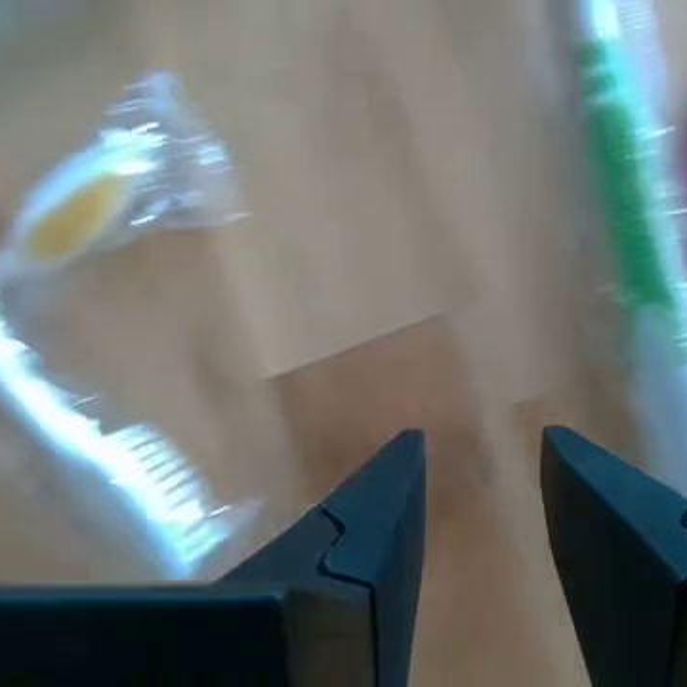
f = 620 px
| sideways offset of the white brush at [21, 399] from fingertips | 86 millimeters to the left |
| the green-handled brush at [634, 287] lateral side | Right |
